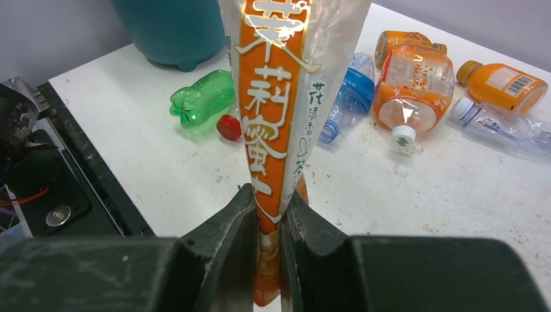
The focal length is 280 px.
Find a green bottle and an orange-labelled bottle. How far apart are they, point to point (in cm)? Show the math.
Green bottle: at (201, 100), depth ~ 41.9 cm
Orange-labelled bottle: at (499, 86), depth ~ 42.9 cm
Difference across the image ~ 45.6 cm
Depth difference = 42.9 - 41.9 = 1.0 cm
Straight-line distance = sqrt(difference across the image**2 + depth difference**2) = sqrt(45.6**2 + 1.0**2) = 45.6 cm
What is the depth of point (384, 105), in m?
0.413
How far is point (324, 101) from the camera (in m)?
0.096
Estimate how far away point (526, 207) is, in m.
0.361
